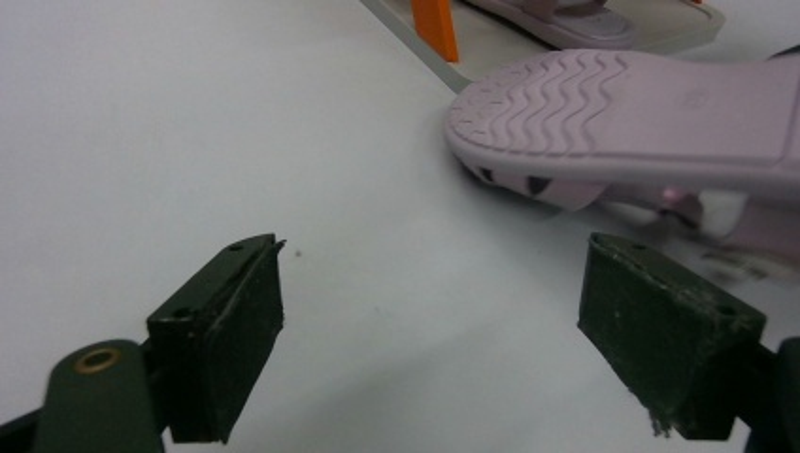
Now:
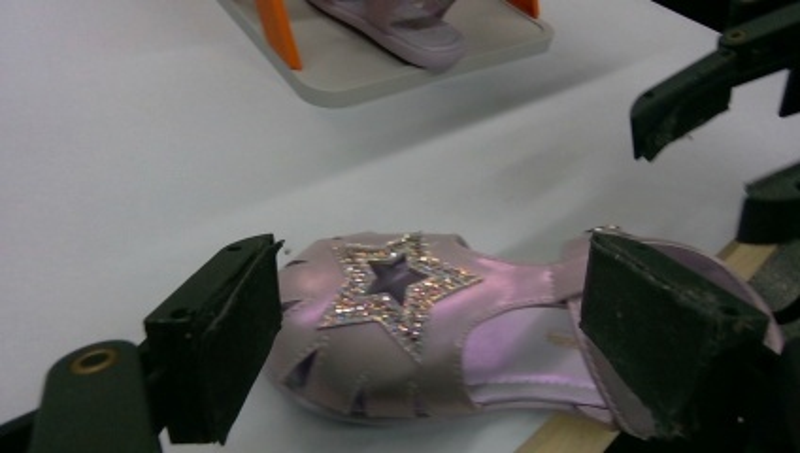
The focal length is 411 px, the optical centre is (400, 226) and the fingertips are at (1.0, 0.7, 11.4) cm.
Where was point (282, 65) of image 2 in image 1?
[433, 57]
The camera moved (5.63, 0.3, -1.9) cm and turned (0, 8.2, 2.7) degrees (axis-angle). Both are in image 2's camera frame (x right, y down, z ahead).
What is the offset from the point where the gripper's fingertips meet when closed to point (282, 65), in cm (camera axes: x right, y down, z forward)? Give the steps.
In image 1: (433, 57)
Lens distortion: small
Corrected for the turn = (433, 57) rotated by (0, -8.2, -2.7) degrees = (366, 57)
Disparity in x = 366 - 282 = 84 px
Pixels from centre = 366 - 400 = -34 px
Depth = (focal length * move right - pixels from centre * move ahead) / disparity = (411 * 5.63 - (-34) * (-1.9)) / 84 = (2313.93 - 64.6) / 84 = 2249.33 / 84 = 26.8 cm
Right of the camera = (x - centre x) * depth / focal length = (282 - 400) * 26.8 / 411 = -7.7 cm
Down from the camera = (y - centre y) * depth / focal length = (65 - 226) * 26.8 / 411 = -10.5 cm
Offset = (right, down, depth) - fingertips = (-7.7, -10.5, 26.8) - (1.0, 0.7, 11.4) = (-8.7, -11.2, 15.4) cm
Between the fingers? no
